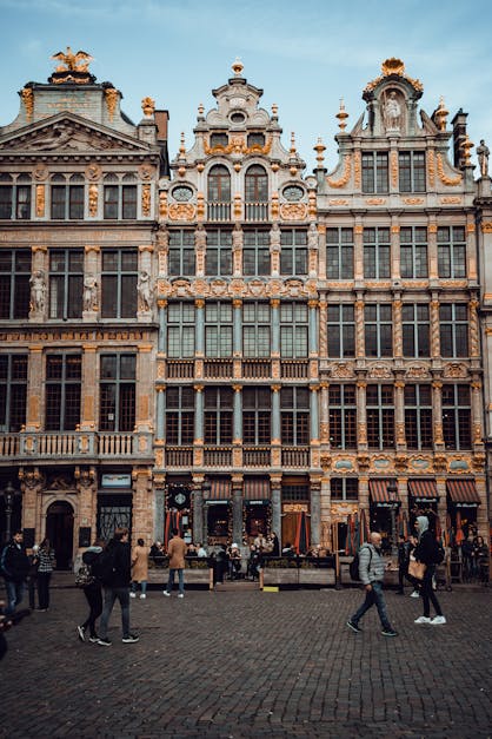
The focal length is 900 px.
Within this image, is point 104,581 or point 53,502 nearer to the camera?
point 104,581

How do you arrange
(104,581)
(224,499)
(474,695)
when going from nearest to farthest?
(474,695), (104,581), (224,499)

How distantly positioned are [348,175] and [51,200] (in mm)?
12948

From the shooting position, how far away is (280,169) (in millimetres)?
39156

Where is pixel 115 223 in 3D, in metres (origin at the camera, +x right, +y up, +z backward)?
(-5.54, 6.21, -38.19)

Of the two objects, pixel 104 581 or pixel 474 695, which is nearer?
pixel 474 695

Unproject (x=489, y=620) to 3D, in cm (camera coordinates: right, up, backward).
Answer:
(491, -506, -1811)

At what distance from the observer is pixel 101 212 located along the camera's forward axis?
38531mm

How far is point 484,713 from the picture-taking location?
31.4 ft

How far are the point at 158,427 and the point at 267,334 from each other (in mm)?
6039

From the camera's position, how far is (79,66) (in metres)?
40.3

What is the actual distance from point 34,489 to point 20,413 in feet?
11.3

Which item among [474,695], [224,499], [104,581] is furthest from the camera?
[224,499]

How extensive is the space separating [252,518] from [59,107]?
64.6 ft

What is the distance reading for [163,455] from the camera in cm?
3672

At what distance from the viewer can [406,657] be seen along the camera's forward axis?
1316cm

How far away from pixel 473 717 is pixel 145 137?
3346 cm

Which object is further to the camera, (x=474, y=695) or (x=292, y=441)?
(x=292, y=441)

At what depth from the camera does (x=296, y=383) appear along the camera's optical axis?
37.5 meters

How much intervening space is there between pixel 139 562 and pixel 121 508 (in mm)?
14287

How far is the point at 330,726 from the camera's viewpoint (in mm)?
9055

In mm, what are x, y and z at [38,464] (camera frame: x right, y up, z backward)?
(-8291, -3805, -35812)

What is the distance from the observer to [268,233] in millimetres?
38656
